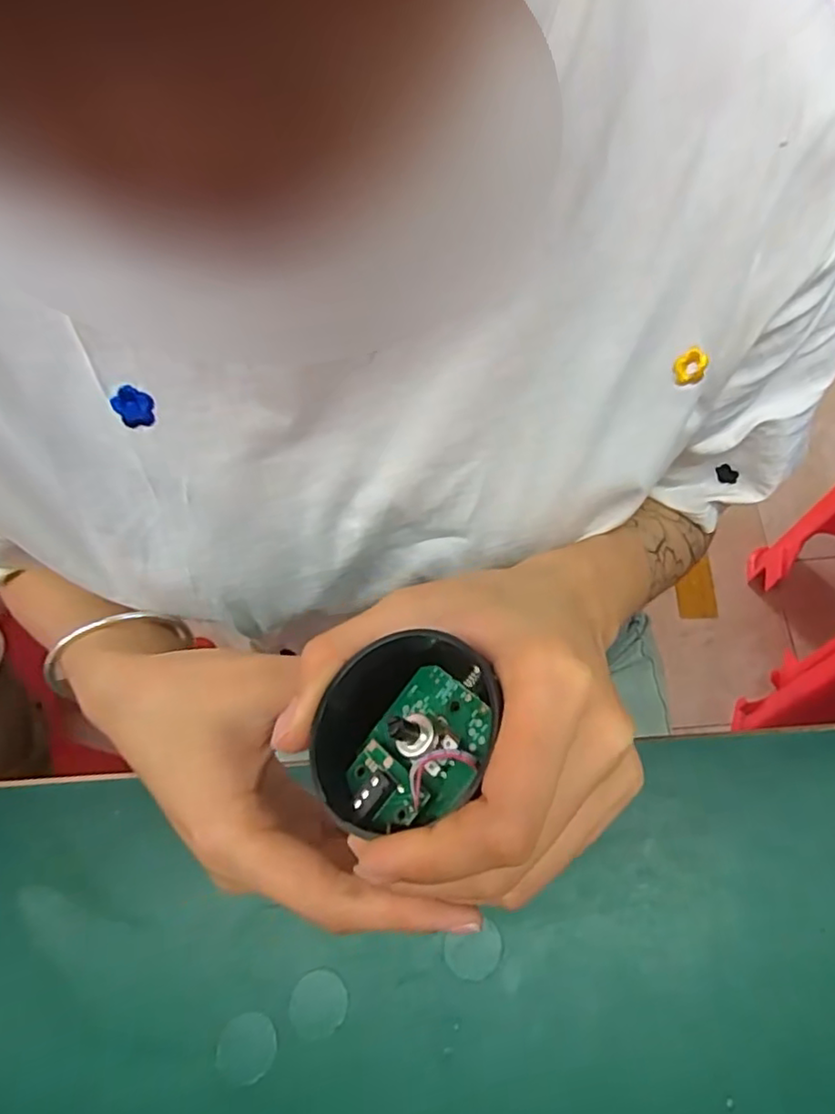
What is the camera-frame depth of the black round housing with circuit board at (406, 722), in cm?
17.6
